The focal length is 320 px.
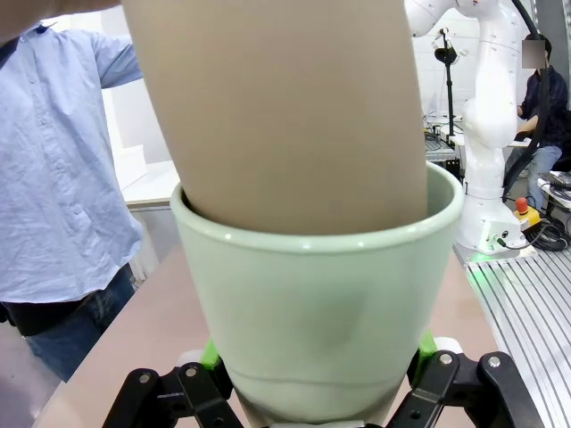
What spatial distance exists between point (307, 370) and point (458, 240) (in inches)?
35.26

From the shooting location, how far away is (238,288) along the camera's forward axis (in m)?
0.068

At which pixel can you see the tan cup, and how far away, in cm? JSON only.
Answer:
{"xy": [285, 107], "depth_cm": 5.4}

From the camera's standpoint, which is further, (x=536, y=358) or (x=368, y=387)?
(x=536, y=358)

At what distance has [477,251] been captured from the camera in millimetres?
774

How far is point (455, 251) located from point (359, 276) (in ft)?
2.866

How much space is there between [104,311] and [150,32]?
2.667 ft

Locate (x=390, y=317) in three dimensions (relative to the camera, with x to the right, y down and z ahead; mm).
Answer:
(24, 23, 70)

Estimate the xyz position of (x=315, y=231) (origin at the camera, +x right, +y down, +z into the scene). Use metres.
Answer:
(0.006, 0.002, 0.066)

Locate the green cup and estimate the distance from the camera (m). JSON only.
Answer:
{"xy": [317, 304], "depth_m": 0.065}

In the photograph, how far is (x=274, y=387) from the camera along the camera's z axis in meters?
0.085

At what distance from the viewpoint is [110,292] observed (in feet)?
2.315

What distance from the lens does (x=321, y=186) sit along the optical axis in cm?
6.1

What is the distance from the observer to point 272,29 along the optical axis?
0.046m

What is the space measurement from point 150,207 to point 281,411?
1.201 meters

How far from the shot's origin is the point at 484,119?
0.632 meters

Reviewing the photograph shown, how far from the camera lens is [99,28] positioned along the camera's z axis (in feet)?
4.750

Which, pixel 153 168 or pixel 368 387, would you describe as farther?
pixel 153 168

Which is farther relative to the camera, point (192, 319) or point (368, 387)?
point (192, 319)
